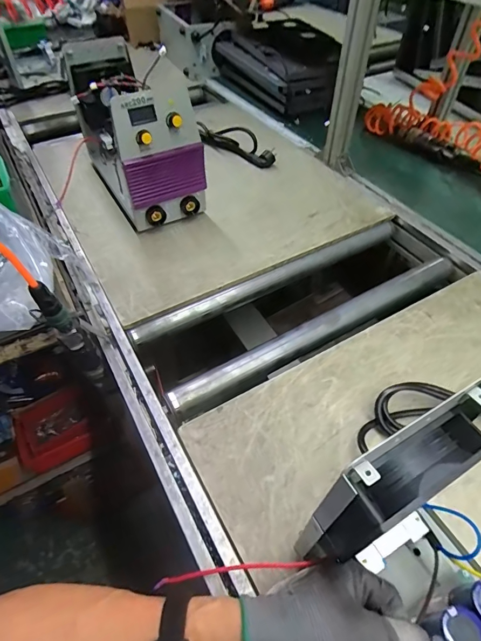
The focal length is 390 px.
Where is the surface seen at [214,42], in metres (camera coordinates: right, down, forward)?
(-0.081, -0.876, 1.217)

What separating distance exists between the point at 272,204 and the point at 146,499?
2.875ft

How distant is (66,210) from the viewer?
0.828 m

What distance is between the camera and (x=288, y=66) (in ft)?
3.326

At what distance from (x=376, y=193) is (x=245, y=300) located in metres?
0.428

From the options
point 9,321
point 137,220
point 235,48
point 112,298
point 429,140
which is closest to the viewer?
point 9,321

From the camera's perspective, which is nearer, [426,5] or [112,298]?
[112,298]

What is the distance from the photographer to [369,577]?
333 millimetres

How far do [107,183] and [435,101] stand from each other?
843 millimetres

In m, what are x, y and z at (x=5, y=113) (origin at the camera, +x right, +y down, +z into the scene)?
(-0.657, -0.580, 1.079)

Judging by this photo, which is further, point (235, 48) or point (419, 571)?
point (235, 48)

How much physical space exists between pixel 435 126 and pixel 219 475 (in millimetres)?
1008

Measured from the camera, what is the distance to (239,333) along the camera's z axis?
1029 millimetres

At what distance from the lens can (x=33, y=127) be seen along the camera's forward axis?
3.488 ft

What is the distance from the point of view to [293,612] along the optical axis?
11.95 inches

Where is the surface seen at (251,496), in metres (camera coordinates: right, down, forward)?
(0.013, 0.208, 0.455)

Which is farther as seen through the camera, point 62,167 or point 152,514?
point 152,514

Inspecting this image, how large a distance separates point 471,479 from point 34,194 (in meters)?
0.940

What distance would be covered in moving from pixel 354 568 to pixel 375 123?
1060 millimetres

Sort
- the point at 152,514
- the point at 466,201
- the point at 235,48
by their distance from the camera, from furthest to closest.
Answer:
the point at 235,48
the point at 152,514
the point at 466,201

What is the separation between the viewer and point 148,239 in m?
0.762

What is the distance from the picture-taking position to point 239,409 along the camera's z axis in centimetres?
52.8

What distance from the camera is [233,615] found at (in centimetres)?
30.9
